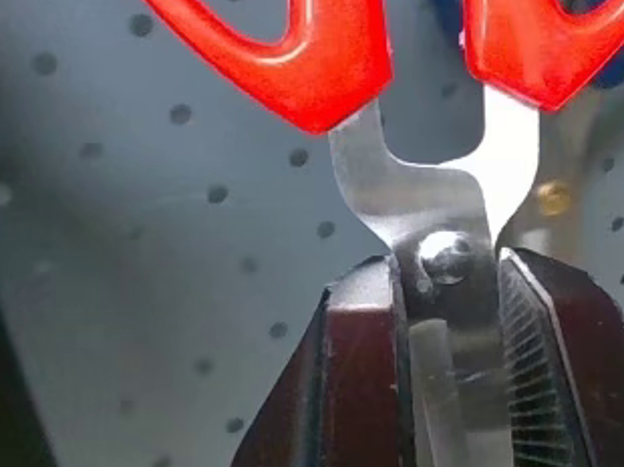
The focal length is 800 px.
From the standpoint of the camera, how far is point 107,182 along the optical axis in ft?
0.723

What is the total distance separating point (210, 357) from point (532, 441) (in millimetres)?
185

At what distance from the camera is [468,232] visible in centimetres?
9.9

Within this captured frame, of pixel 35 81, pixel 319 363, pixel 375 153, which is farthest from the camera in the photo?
pixel 35 81

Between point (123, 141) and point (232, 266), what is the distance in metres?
0.051

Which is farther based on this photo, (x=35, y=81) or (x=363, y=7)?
(x=35, y=81)

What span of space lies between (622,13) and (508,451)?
0.058 meters

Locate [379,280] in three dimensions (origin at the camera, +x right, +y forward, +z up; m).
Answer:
(0.008, 0.089, -0.005)

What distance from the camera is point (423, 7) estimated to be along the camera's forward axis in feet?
0.695

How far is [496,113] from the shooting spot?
97 millimetres

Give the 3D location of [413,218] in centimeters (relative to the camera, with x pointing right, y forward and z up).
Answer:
(1.3, 9.9, 0.2)

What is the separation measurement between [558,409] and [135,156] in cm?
17.0

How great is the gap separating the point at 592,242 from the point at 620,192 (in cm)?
2.1

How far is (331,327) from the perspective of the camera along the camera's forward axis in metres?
0.079

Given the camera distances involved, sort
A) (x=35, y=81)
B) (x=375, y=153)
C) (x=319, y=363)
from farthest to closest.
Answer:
(x=35, y=81) → (x=375, y=153) → (x=319, y=363)

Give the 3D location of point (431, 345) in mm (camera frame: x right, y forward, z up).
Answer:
(15, 100, -14)

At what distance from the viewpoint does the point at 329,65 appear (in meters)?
0.092

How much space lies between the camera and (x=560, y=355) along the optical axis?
2.89 inches

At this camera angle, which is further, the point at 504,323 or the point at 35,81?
the point at 35,81

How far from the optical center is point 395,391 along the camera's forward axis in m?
0.070

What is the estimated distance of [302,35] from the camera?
0.301 ft
